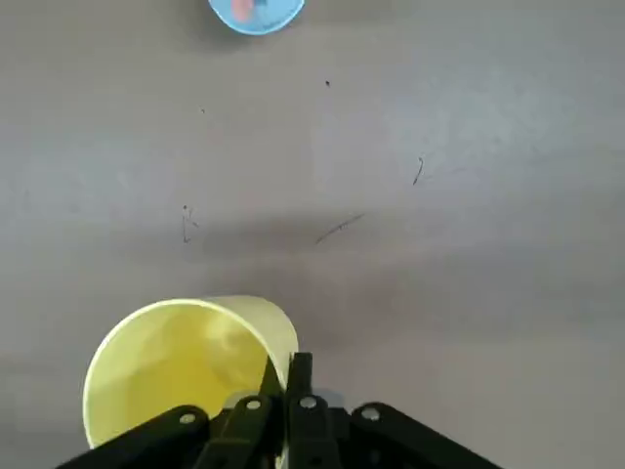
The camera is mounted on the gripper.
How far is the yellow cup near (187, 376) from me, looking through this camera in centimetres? 18.7
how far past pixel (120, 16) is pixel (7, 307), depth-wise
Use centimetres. 5.9
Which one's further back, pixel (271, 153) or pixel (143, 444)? pixel (271, 153)
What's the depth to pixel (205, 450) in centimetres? 8.2
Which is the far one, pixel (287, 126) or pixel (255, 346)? pixel (287, 126)
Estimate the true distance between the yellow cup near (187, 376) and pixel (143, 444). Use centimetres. 9.9
